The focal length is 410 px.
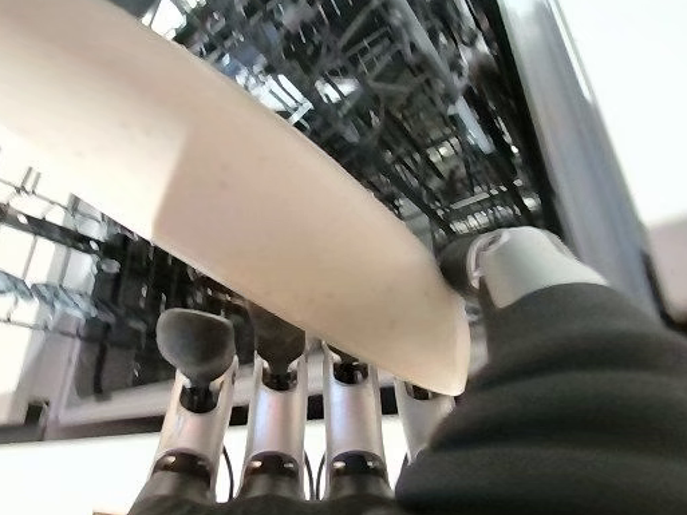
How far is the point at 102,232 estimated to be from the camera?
0.465m

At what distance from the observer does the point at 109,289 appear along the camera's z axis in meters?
0.434

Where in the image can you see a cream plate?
[224,183]

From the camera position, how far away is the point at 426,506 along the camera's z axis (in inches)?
2.09

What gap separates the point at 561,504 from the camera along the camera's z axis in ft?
0.145
